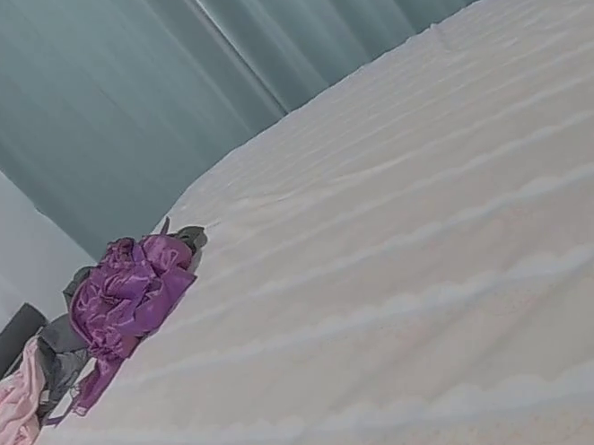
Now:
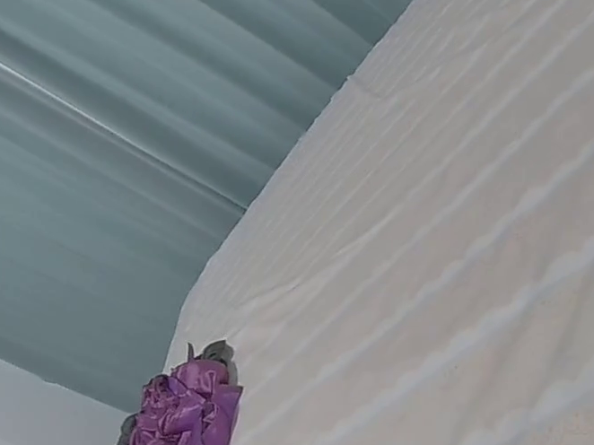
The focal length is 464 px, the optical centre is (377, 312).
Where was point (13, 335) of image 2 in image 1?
[24, 155]
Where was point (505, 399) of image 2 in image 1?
[409, 381]
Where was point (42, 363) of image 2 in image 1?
[41, 193]
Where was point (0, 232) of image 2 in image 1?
[45, 52]
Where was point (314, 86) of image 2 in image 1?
[397, 22]
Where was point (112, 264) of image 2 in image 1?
[140, 121]
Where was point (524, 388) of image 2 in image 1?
[433, 377]
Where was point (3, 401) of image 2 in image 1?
out of view
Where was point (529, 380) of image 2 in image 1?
[442, 371]
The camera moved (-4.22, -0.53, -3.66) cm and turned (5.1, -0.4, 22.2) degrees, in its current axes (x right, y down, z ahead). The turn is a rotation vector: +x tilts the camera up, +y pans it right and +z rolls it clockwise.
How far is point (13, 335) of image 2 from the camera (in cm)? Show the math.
In image 1: (24, 155)
Lens distortion: too large to triangulate
Depth by eye ≈ 203.6 cm
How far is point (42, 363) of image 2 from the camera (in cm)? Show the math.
In image 1: (41, 193)
Lens distortion: too large to triangulate
Depth by eye ≈ 218.4 cm
